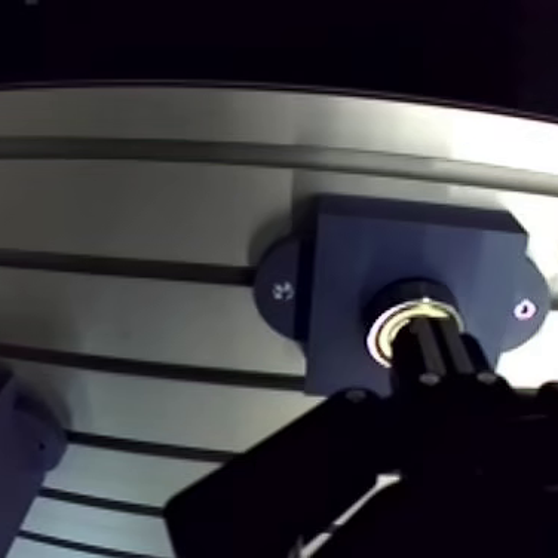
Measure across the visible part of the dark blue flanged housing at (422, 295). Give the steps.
Physical size ~ 11.8 cm
Endpoints: (254, 295), (549, 295)
Size in the image = 549 - 254 = 295 px
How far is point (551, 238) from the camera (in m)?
0.22
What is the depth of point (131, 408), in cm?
25.8
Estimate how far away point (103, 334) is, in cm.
24.0
